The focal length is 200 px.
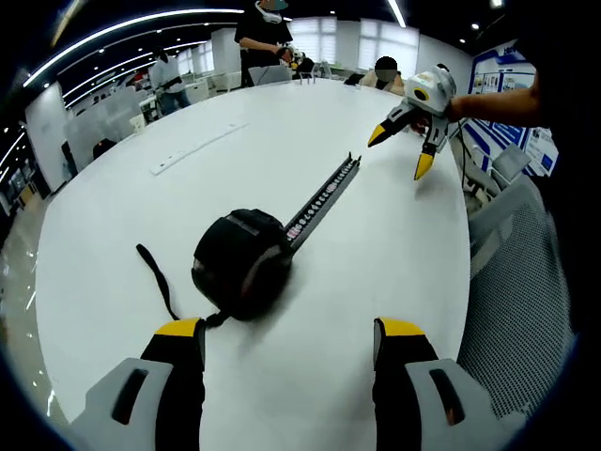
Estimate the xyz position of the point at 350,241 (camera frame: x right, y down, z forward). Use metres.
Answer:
(0.068, 0.015, 0.242)

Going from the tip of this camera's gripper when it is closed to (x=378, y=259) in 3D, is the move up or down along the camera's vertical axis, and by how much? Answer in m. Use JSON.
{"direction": "up", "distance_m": 0.022}

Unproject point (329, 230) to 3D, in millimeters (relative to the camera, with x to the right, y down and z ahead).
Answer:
(42, 1, 253)

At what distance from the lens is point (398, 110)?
0.275 metres

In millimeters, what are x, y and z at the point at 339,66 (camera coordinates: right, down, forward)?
(1199, -4513, 4011)

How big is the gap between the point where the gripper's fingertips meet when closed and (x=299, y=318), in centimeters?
7.1

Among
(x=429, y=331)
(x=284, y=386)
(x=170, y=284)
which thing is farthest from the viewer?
(x=170, y=284)

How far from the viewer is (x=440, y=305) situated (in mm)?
179

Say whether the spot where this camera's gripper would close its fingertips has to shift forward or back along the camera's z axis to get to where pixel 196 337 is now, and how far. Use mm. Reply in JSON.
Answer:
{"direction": "back", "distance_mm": 36}

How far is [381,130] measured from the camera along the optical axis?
0.970 ft

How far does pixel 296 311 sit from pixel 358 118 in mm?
655

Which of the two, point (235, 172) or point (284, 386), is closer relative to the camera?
point (284, 386)

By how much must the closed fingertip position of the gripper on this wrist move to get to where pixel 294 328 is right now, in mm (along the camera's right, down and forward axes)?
(-5, 36, 59)

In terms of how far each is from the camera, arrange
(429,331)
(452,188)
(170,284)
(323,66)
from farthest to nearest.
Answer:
(323,66)
(452,188)
(170,284)
(429,331)

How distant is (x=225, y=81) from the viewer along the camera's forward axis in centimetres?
404.5

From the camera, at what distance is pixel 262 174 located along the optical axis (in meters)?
0.333

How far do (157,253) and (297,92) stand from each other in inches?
41.47

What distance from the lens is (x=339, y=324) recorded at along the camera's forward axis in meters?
0.176

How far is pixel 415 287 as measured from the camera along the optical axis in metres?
0.197

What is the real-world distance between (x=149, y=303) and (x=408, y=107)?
492mm

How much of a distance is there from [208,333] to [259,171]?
27.2cm

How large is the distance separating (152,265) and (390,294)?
0.291m

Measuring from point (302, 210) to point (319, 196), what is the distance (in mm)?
40

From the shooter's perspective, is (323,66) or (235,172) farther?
(323,66)

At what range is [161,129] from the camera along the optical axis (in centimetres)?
59.4

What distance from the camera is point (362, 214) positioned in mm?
273

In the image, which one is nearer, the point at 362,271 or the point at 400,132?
the point at 362,271
